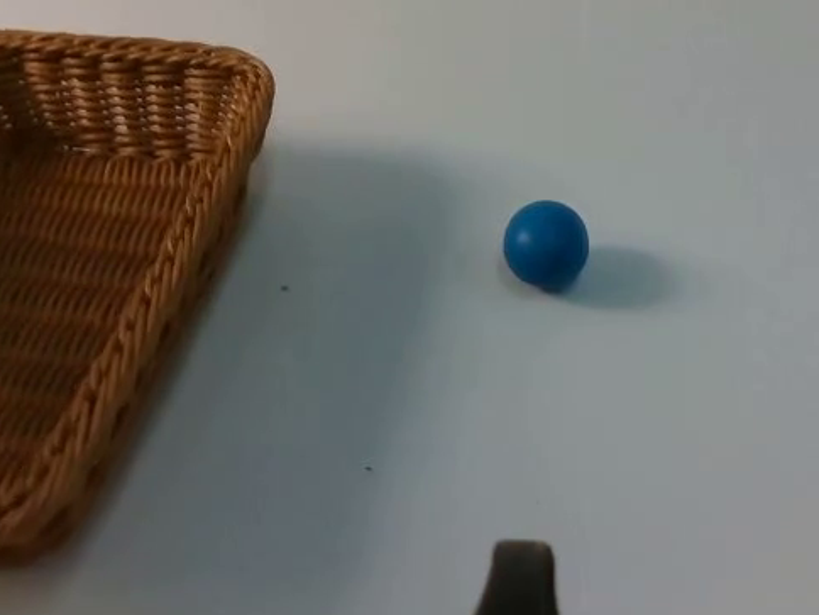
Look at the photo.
The physical width of the ball comes out to 0.042 m.
distance from the basket @ column 78, row 241 to the ball @ column 545, row 241 is roughly 0.242 m
Judging by eye, the basket is 0.536 m from the camera.
